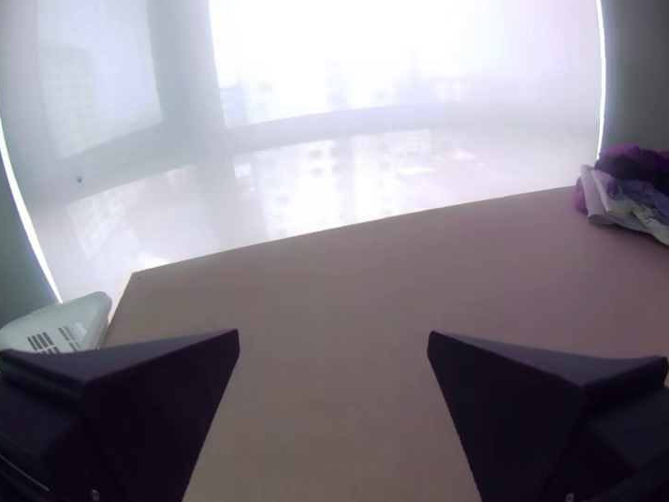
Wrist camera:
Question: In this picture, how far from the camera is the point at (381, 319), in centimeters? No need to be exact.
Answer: Estimated at 38 centimeters.

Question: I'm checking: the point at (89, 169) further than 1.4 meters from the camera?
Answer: no

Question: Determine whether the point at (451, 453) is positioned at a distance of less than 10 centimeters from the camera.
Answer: no

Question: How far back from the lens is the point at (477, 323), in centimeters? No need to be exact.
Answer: Roughly 35 centimeters.

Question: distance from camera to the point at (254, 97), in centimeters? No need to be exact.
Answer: It's 62 centimeters away.

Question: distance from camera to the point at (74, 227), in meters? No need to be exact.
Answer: It's roughly 0.62 meters from the lens.

